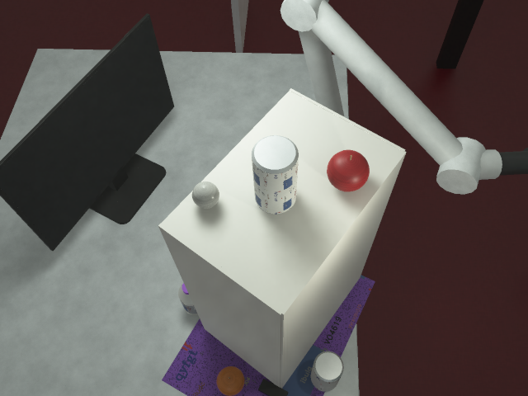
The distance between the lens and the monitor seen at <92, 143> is 1.3 m.
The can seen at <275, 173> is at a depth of 0.7 m.
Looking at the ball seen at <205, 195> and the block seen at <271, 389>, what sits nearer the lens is the ball.
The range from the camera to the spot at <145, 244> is 1.4 m.
